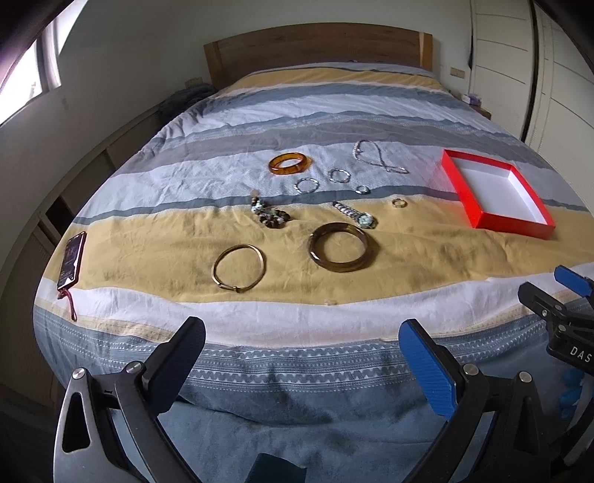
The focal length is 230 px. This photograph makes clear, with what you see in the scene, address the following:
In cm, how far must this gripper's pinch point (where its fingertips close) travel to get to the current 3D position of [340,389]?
8.6

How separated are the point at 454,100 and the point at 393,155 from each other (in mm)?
1114

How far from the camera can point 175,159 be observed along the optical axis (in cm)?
52.4

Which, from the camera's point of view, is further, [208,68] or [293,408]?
[208,68]

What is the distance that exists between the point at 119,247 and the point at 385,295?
1.389 ft

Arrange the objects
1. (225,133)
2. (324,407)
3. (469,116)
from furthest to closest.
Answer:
(469,116), (225,133), (324,407)

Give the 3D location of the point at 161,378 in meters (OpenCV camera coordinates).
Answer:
(-0.049, 0.044, 0.061)

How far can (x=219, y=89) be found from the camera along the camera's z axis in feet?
4.816

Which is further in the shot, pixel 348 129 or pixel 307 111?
pixel 307 111

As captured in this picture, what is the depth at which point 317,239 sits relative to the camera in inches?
11.29

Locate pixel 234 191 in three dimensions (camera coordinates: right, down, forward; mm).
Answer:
(-118, -108, 382)

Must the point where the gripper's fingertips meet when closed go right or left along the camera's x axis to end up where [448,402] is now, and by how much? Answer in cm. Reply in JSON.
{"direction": "right", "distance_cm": 4.9}

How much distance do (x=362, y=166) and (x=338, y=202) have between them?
0.117 meters

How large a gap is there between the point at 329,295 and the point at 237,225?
0.558 ft

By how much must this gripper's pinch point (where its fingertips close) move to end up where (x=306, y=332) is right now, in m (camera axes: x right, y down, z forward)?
(0.005, 0.042, 0.083)

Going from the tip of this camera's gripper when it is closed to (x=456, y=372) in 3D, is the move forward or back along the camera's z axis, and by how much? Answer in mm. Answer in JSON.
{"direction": "back", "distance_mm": 71}

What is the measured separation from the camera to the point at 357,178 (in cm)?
37.1

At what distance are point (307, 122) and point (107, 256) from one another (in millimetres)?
605

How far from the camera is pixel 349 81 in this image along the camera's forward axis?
3.561 ft

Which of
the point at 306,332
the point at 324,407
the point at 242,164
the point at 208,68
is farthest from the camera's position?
the point at 208,68

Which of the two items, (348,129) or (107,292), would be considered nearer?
(107,292)

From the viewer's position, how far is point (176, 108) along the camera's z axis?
1341mm

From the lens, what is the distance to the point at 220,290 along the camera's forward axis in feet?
0.866

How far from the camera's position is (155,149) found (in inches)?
24.82

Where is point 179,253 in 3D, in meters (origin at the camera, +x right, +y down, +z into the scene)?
(-0.177, 0.000, 0.298)

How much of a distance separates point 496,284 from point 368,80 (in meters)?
1.430

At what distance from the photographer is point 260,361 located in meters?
0.178
